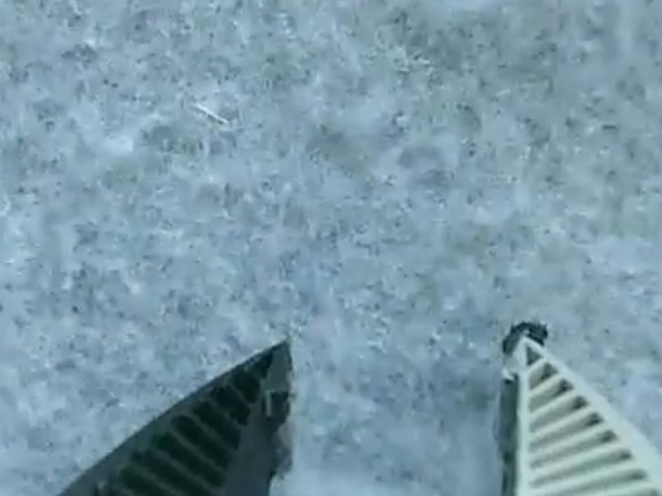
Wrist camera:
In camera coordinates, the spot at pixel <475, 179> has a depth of 13.1 centimeters.
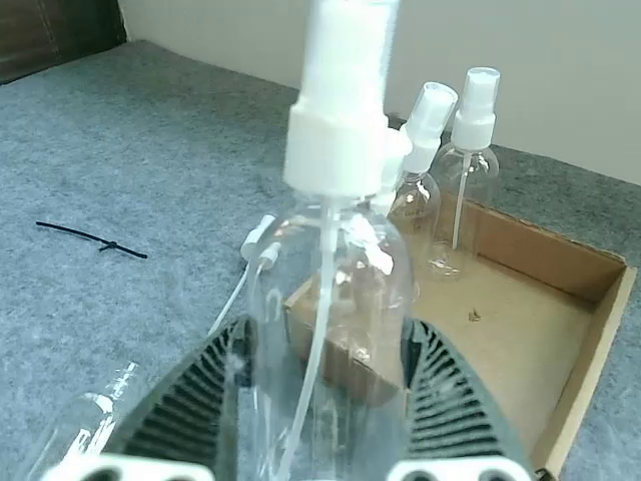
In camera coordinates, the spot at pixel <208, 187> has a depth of 40.6 centimeters.
